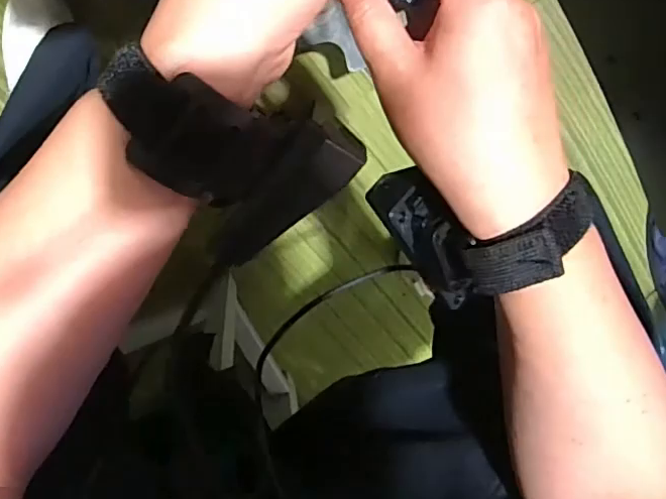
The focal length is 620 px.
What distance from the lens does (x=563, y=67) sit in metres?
0.435

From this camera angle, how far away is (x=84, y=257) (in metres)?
0.193

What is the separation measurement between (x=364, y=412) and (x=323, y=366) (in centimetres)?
44.9

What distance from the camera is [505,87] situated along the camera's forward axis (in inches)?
8.68

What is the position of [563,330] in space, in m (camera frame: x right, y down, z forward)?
(0.095, 0.036, 0.245)

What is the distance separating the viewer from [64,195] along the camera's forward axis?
0.187 meters

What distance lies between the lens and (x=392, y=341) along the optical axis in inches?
33.34

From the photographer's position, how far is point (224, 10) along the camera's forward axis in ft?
0.595

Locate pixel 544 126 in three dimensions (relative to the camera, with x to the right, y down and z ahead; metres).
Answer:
(0.084, -0.046, 0.232)

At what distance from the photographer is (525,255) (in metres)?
0.228

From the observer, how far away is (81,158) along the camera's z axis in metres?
0.187

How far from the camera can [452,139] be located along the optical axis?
22.6 centimetres

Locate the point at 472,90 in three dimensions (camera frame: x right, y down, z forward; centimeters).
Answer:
(5.2, -5.8, 22.1)
